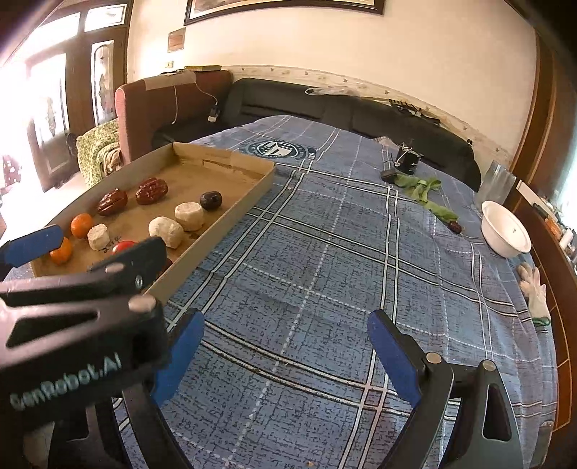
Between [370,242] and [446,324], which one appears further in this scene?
[370,242]

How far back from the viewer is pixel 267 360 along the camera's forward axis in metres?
0.14

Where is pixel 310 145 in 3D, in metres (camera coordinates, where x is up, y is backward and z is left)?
(0.241, -0.475, -0.059)

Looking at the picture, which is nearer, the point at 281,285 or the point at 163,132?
the point at 281,285

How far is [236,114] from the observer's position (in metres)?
1.38

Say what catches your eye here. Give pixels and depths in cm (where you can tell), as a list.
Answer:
- shallow cardboard tray (231, 213): 21.1 cm
- small dark fruit (455, 226): 30.2 cm
- white glove (536, 292)
- white bowl (505, 231)

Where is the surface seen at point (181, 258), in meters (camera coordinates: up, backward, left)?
(-0.007, -0.155, 0.078)

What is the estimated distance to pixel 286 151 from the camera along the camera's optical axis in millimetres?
426

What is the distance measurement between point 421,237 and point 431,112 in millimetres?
1384

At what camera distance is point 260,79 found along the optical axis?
132.1cm

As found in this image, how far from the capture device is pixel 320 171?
1.176 ft

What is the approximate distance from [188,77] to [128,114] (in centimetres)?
51.2

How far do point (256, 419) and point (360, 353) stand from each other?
0.309 feet

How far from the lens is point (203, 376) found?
128 millimetres

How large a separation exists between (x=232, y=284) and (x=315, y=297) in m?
0.07

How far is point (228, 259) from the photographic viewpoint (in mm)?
207

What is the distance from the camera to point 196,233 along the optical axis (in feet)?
0.72

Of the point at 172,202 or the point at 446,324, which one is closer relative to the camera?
the point at 446,324
